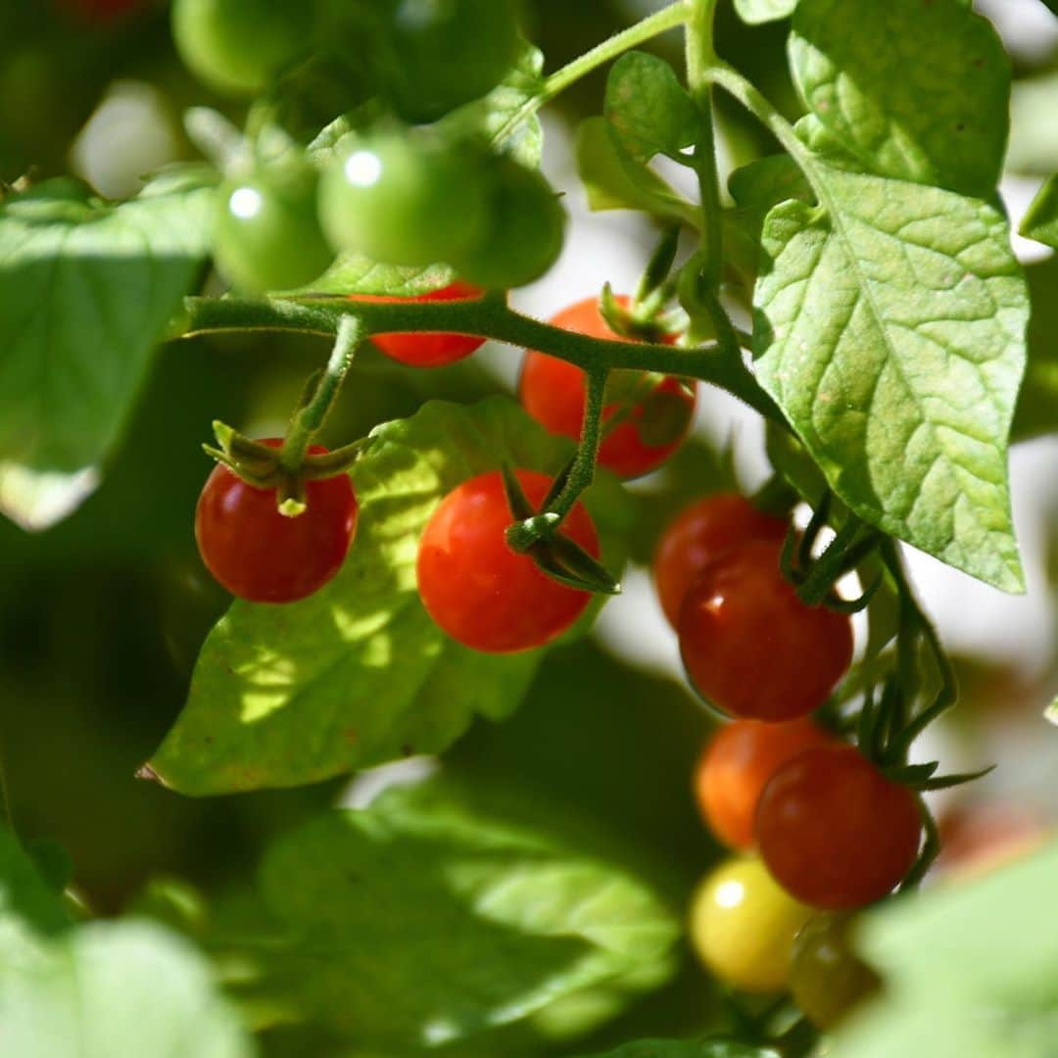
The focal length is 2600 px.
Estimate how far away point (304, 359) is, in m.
0.54
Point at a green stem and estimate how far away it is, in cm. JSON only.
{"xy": [483, 327], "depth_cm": 36.4}
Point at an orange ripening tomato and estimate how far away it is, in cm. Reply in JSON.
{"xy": [569, 397], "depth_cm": 42.5}
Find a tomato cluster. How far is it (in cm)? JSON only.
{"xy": [778, 765], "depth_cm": 43.8}
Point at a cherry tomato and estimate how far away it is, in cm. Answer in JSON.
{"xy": [494, 571], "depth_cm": 38.3}
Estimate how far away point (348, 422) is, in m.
0.53
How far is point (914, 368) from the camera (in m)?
0.35
